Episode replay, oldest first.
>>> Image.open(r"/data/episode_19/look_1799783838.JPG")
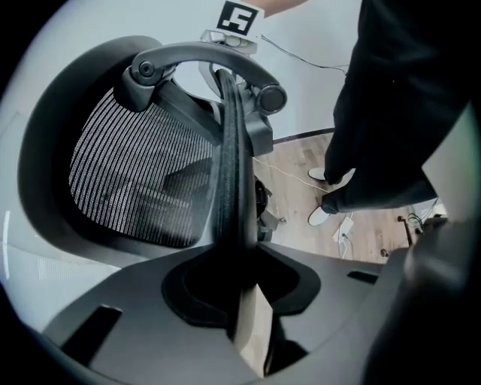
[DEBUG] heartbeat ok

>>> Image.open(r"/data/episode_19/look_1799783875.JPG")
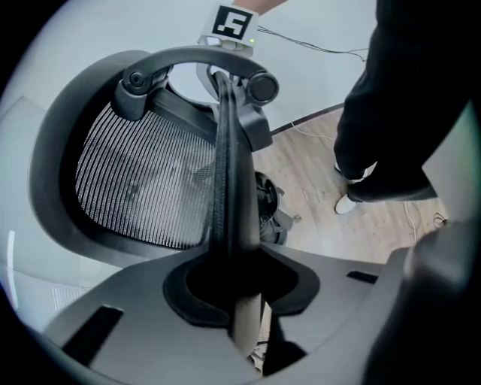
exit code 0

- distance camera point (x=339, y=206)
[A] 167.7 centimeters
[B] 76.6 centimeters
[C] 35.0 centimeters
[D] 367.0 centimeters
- [B] 76.6 centimeters
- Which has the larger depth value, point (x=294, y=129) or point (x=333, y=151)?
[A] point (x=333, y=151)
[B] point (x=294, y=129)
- [B] point (x=294, y=129)
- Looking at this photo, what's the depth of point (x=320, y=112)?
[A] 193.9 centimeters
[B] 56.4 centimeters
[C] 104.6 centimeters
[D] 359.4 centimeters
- [C] 104.6 centimeters
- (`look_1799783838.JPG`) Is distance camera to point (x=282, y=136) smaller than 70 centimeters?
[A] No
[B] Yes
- [A] No
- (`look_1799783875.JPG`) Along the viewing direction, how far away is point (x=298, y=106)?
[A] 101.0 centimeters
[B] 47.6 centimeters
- [A] 101.0 centimeters
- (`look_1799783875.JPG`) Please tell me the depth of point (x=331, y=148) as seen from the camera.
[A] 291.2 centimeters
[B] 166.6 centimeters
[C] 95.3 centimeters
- [C] 95.3 centimeters
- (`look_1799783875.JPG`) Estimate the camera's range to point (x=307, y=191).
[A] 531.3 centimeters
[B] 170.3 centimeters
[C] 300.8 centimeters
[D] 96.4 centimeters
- [D] 96.4 centimeters
